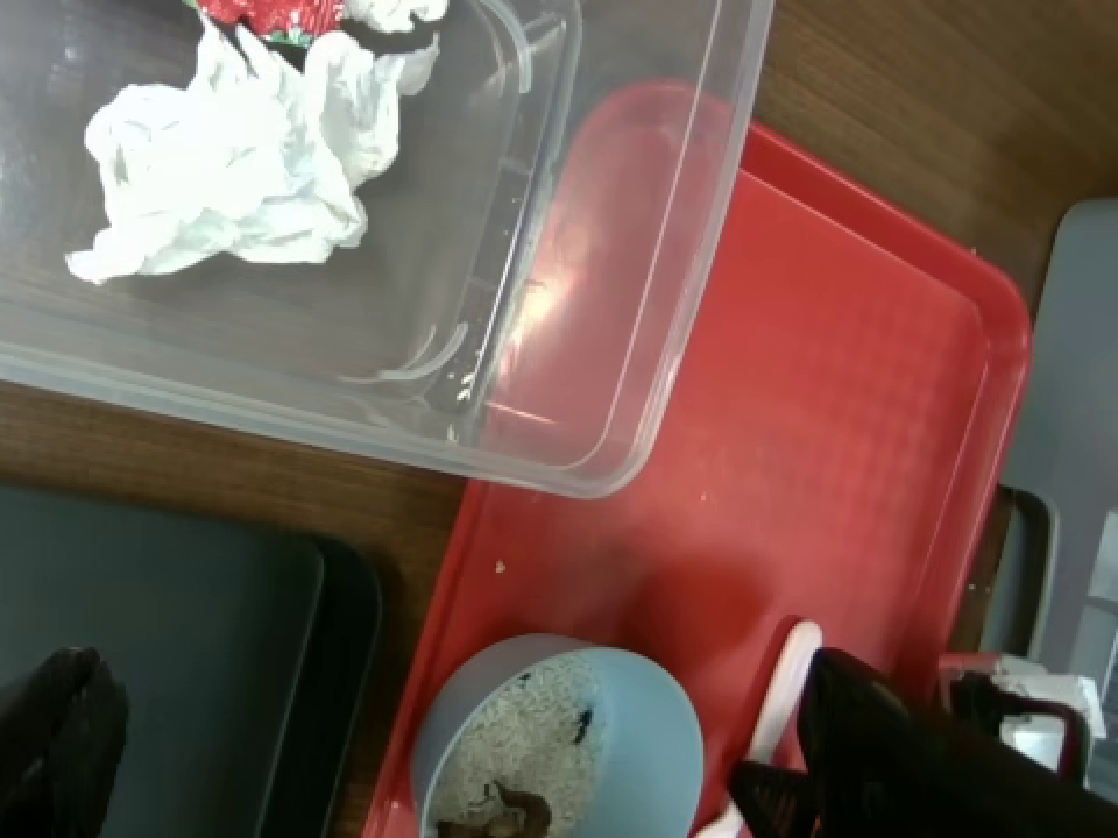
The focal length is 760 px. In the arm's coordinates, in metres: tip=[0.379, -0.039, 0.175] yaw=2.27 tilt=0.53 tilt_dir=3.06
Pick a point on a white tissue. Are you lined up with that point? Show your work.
White tissue: at (241, 161)
Going straight down, the gripper lands at: (263, 471)
Offset right in the image ≈ -0.011 m
Offset up in the image ≈ 0.096 m
Image right, in the arm's axes = (cos(yaw), sin(yaw)) = (cos(2.27), sin(2.27)) = (-0.644, 0.765)
Image up, in the arm's axes = (-sin(yaw), cos(yaw)) = (-0.765, -0.644)
Move = offset right * image right + offset up * image up = -0.011 * (-0.644, 0.765) + 0.096 * (-0.765, -0.644) = (-0.066, -0.070) m
Goal = tip + move = (0.379, -0.039) + (-0.066, -0.070) = (0.313, -0.109) m
Distance to move = sqrt((-0.066)^2 + (-0.070)^2) = 0.096 m
Lined up (within 0.02 m)? 0.096 >= 0.02, so no
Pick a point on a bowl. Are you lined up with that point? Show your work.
Bowl: at (567, 746)
Going straight down, the gripper lands at: (263, 471)
Offset right in the image ≈ 0.123 m
Offset up in the image ≈ -0.123 m
Image right, in the arm's axes = (cos(yaw), sin(yaw)) = (cos(2.27), sin(2.27)) = (-0.644, 0.765)
Image up, in the arm's axes = (-sin(yaw), cos(yaw)) = (-0.765, -0.644)
Move = offset right * image right + offset up * image up = 0.123 * (-0.644, 0.765) + (-0.123) * (-0.765, -0.644) = (0.015, 0.173) m
Goal = tip + move = (0.379, -0.039) + (0.015, 0.173) = (0.394, 0.134) m
Distance to move = sqrt(0.015^2 + 0.173^2) = 0.174 m
Lined up (within 0.02 m)? 0.174 >= 0.02, so no
